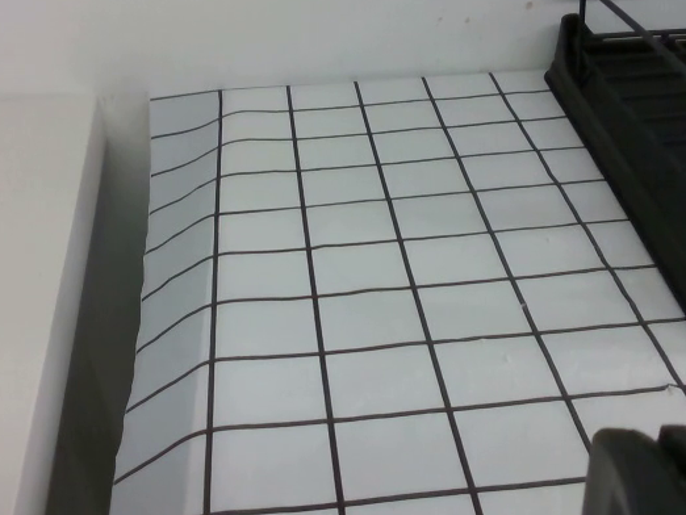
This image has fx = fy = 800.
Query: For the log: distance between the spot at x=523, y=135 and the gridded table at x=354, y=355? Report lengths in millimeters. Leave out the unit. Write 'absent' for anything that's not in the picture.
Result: 235
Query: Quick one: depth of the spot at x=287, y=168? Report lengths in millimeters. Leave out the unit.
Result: 499
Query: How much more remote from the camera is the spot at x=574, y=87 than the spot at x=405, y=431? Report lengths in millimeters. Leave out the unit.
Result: 209
